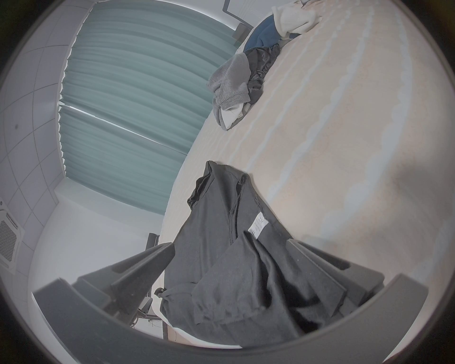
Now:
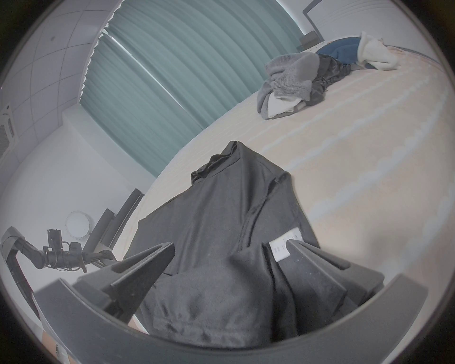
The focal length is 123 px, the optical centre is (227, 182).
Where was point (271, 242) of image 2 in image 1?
[249, 229]
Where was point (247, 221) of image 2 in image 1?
[231, 221]
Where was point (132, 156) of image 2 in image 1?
[134, 205]
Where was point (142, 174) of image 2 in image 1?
[150, 217]
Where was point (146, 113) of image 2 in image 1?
[130, 162]
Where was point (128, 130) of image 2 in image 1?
[121, 184]
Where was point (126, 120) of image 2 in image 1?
[115, 175]
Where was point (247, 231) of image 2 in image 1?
[233, 227]
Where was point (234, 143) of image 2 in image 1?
[209, 163]
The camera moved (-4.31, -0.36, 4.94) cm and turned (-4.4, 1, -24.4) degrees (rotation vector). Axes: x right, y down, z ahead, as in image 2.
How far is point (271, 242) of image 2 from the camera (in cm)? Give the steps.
Same point in image 1: (249, 229)
Lens distortion: too large to triangulate
Depth by eye: about 10.9 cm
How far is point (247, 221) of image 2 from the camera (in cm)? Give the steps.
Same point in image 1: (231, 221)
Lens distortion: small
Corrected for the turn = (231, 221) rotated by (4.4, -1, 24.4) degrees = (215, 209)
Parallax in x = 215 - 247 = -32 px
Pixels from centre = 215 - 227 = -12 px
Depth = (focal length * move right - pixels from centre * move ahead) / parallax = (123 * (-4.31) - (-12) * 4.94) / (-32) = (-530.13 - (-59.28)) / (-32) = -470.85 / (-32) = 14.7 cm
